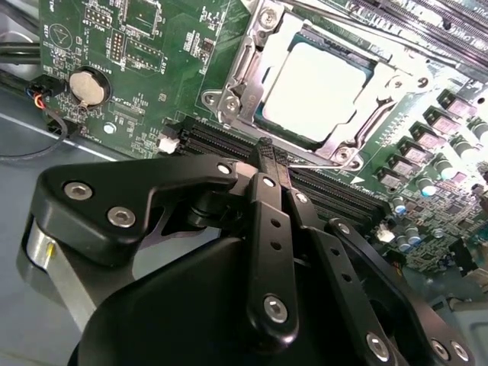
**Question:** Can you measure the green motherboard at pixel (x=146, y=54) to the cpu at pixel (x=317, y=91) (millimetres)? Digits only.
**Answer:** 91

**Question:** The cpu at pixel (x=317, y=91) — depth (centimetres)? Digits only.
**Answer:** 15.1

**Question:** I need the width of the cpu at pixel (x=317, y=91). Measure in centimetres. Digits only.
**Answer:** 4.3

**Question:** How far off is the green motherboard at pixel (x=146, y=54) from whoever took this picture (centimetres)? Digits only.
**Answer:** 15.9

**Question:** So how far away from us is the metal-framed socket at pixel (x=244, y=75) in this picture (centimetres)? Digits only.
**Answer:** 15.3

